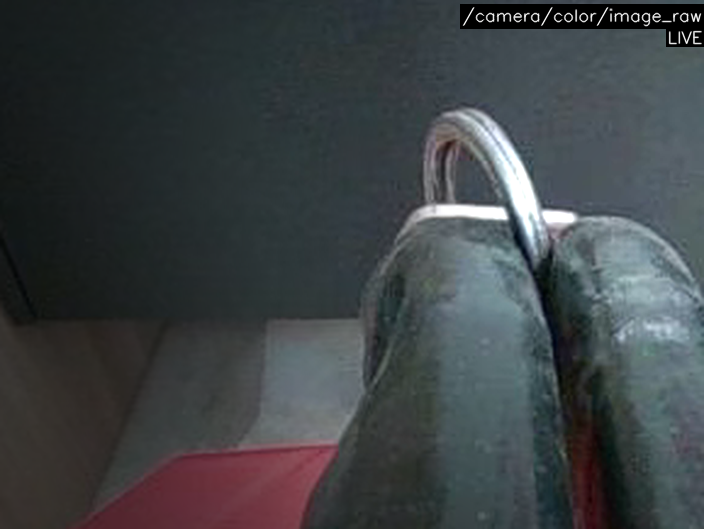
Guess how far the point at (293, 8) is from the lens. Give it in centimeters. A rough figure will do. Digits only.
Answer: 59
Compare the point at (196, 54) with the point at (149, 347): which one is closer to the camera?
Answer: point at (196, 54)
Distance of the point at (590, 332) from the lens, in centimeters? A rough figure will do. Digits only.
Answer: 7
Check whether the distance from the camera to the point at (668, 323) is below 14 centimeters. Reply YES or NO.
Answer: YES.
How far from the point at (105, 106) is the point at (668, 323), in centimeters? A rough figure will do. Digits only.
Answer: 62
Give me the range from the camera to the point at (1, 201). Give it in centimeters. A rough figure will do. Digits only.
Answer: 71
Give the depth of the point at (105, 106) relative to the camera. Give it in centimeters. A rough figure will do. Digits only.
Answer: 65
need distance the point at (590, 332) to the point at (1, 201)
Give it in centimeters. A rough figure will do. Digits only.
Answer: 69
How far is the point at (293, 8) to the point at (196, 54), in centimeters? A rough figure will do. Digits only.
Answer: 7
